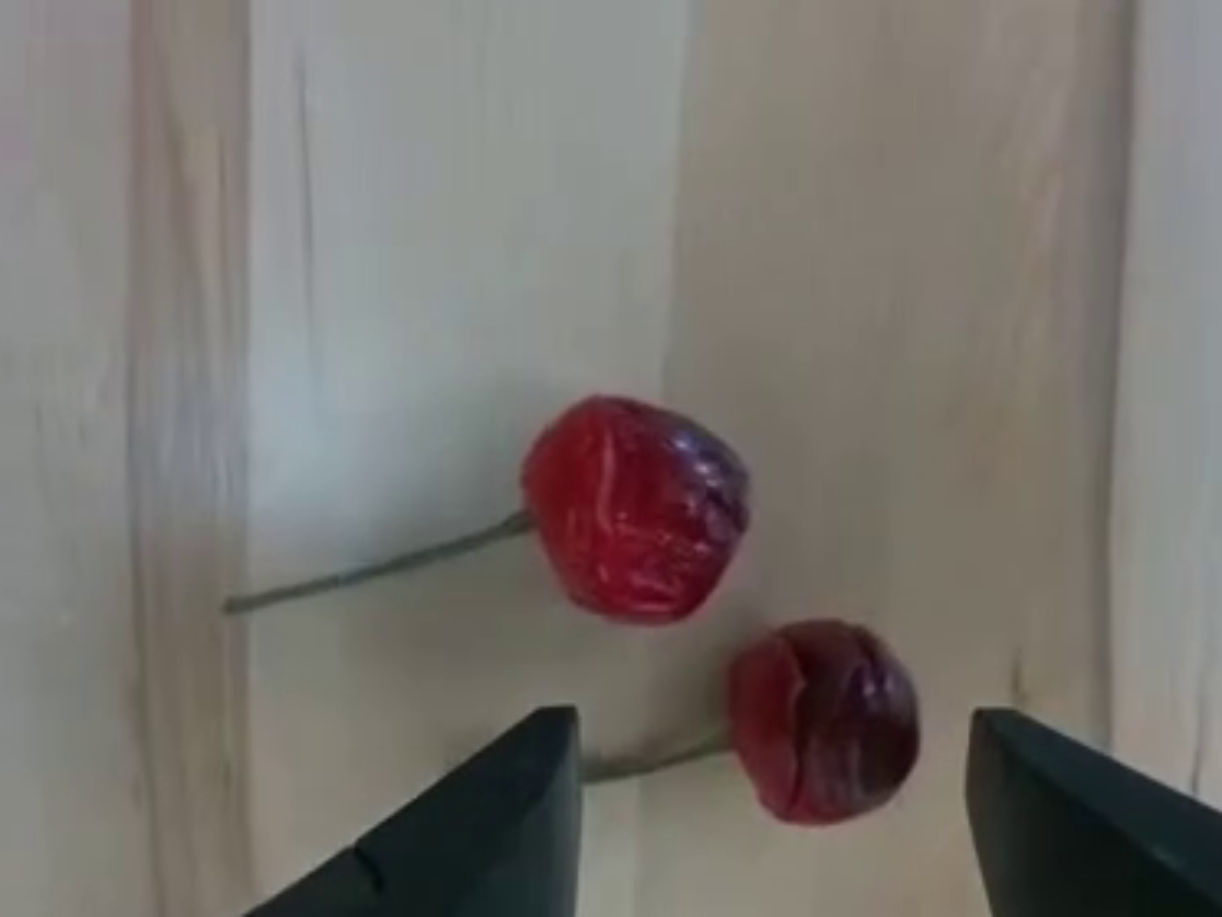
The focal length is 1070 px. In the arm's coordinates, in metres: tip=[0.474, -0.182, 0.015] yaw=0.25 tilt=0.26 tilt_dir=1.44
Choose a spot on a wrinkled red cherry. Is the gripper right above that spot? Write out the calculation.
Wrinkled red cherry: pixel (819, 685)
Spot straight below the gripper: (805, 748)
Offset right in the picture ≈ 0.001 m
Offset up in the picture ≈ 0.006 m
Picture right, in the arm's axes = (cos(yaw), sin(yaw)) = (cos(0.25), sin(0.25)) = (0.969, 0.247)
Picture up, in the arm's axes = (-sin(yaw), cos(yaw)) = (-0.247, 0.969)
Move = offset right × picture right + offset up × picture up = 0.001 × (0.969, 0.247) + 0.006 × (-0.247, 0.969) = (-0.001, 0.006) m
Target = tip + move = (0.474, -0.182) + (-0.001, 0.006) = (0.473, -0.176) m
Length of the move = √((-0.001)² + 0.006²) = 0.006 m
Lined up (within 0.02 m)? 0.006 < 0.02, so yes
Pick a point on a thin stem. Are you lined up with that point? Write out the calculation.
Thin stem: pixel (497, 530)
Spot straight below the gripper: (805, 748)
Offset right in the picture ≈ -0.032 m
Offset up in the picture ≈ 0.021 m
Picture right, in the arm's axes = (cos(yaw), sin(yaw)) = (cos(0.25), sin(0.25)) = (0.969, 0.247)
Picture up, in the arm's axes = (-sin(yaw), cos(yaw)) = (-0.247, 0.969)
Move = offset right × picture right + offset up × picture up = -0.032 × (0.969, 0.247) + 0.021 × (-0.247, 0.969) = (-0.036, 0.012) m
Target = tip + move = (0.474, -0.182) + (-0.036, 0.012) = (0.438, -0.170) m
Length of the move = √((-0.036)² + 0.012²) = 0.038 m
Lined up (within 0.02 m)? 0.038 ≥ 0.02, so no
